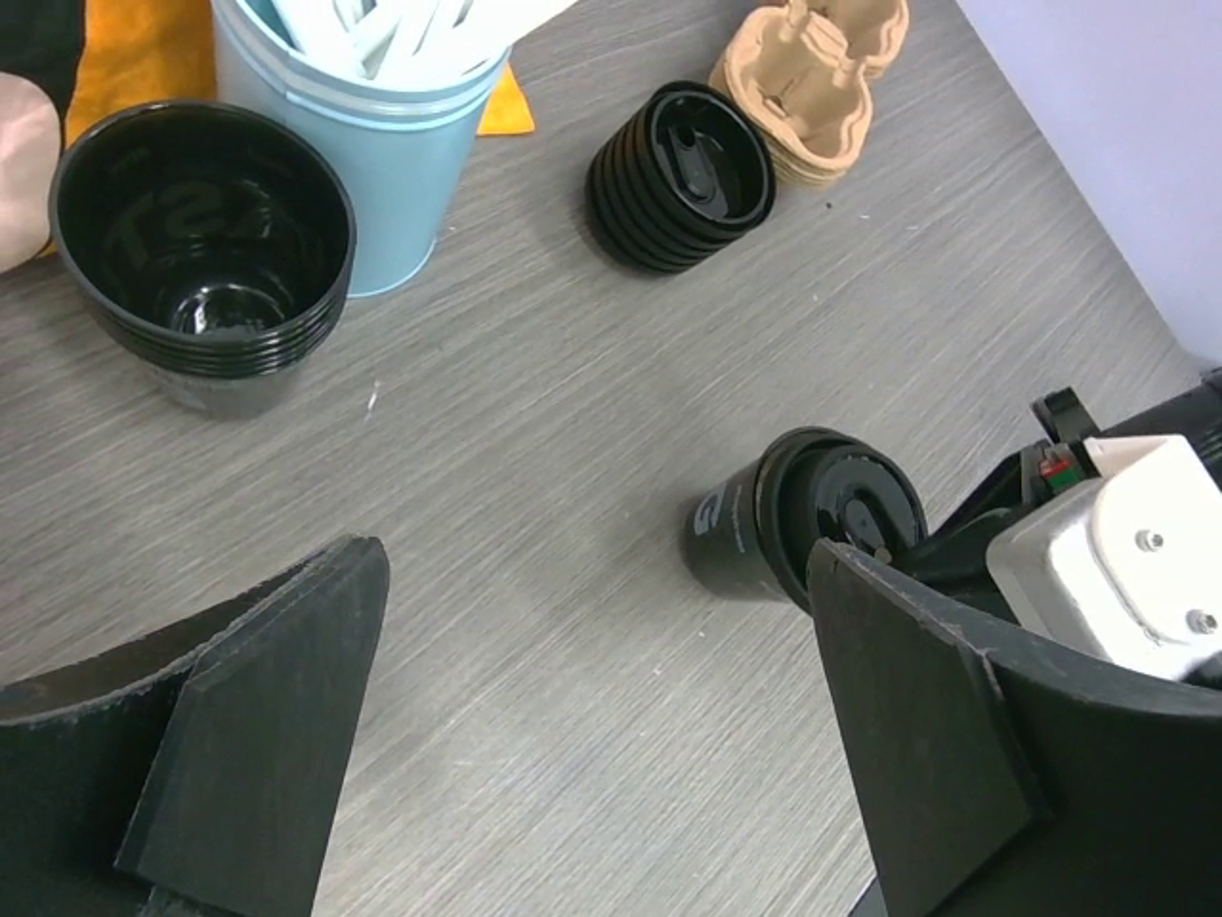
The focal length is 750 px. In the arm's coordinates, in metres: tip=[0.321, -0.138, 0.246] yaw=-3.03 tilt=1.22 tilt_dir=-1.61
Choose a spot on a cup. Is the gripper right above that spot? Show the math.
Cup: pixel (205, 230)
Spot straight below the gripper: (412, 643)
Offset right in the image ≈ -0.106 m
Offset up in the image ≈ 0.154 m
Image right, in the arm's axes = (cos(yaw), sin(yaw)) = (cos(-3.03), sin(-3.03)) = (-0.994, -0.111)
Image up, in the arm's axes = (-sin(yaw), cos(yaw)) = (0.111, -0.994)
Move = offset right × image right + offset up × image up = -0.106 × (-0.994, -0.111) + 0.154 × (0.111, -0.994) = (0.122, -0.141) m
Goal = tip + move = (0.321, -0.138) + (0.122, -0.141) = (0.443, -0.279) m
Length of the move = √(0.122² + (-0.141)²) = 0.186 m
Lined up (within 0.02 m)? 0.186 ≥ 0.02, so no
